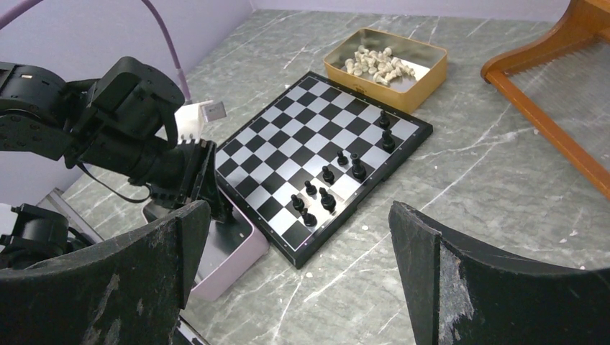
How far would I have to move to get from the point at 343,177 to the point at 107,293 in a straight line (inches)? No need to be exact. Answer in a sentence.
In the real scene, the point at 343,177 and the point at 107,293 are separated by 15 in, point to point.
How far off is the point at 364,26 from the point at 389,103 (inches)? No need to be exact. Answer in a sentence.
The estimated distance from the point at 364,26 to the point at 389,103 is 11 in.
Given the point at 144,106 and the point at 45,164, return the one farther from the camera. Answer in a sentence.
Between the point at 45,164 and the point at 144,106, the one that lies farther from the camera is the point at 45,164.
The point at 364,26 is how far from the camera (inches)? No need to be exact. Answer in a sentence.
By my estimate, the point at 364,26 is 27 in from the camera.
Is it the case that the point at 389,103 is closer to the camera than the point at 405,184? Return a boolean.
false
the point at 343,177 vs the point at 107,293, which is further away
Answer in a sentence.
Seen from the camera, of the point at 343,177 and the point at 107,293 the further one is the point at 343,177.
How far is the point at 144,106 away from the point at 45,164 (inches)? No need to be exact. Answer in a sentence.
The actual distance between the point at 144,106 and the point at 45,164 is close to 20 in.
